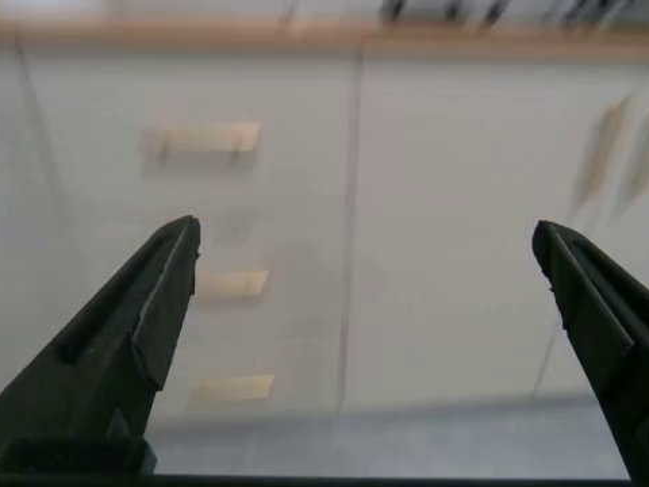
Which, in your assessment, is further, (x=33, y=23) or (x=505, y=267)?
(x=505, y=267)

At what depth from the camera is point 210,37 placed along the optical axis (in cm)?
54.0

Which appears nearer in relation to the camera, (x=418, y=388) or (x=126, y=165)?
(x=126, y=165)

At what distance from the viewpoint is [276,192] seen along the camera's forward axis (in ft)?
2.178

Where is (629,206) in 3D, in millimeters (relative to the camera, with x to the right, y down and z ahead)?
(535, -65, 755)

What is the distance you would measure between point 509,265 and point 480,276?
0.179 feet

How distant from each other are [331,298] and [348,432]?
1.198 ft

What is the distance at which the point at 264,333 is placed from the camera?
80.2 cm

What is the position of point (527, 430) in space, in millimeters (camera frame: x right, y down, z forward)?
(452, 416, 966)

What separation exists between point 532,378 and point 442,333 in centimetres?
29.3

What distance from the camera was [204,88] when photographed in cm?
57.7

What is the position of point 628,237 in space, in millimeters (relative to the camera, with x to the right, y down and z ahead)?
(558, -11, 791)

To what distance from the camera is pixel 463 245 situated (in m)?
0.759

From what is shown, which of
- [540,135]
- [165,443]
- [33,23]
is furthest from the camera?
[165,443]

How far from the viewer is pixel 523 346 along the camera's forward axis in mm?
922

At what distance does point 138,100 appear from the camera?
573mm

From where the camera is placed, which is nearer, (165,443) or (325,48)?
(325,48)

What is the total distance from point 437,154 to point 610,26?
1.044 ft

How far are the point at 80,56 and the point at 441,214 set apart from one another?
54.9cm

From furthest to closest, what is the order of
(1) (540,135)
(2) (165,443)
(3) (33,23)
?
1. (2) (165,443)
2. (1) (540,135)
3. (3) (33,23)

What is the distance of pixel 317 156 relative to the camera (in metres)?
0.645

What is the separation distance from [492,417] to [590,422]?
220 millimetres

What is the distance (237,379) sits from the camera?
855 mm
